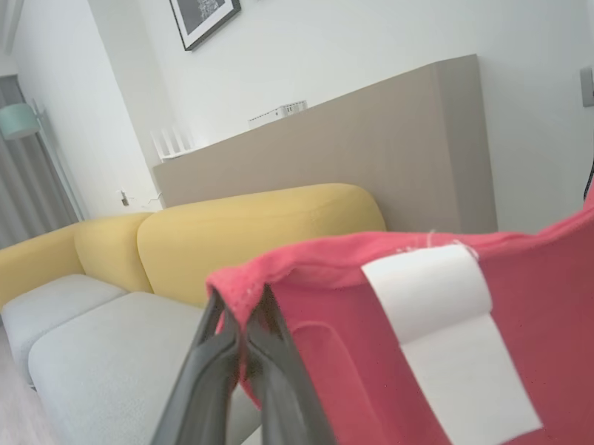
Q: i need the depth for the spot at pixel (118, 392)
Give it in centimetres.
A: About 82.0 centimetres
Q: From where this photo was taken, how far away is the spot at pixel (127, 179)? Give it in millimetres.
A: About 2193 millimetres
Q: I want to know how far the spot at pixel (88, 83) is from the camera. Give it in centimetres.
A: About 213.5 centimetres
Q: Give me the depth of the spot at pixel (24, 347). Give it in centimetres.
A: About 141.2 centimetres
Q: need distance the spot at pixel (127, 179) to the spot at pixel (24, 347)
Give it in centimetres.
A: About 115.6 centimetres
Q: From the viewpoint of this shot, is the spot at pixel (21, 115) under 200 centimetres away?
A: No
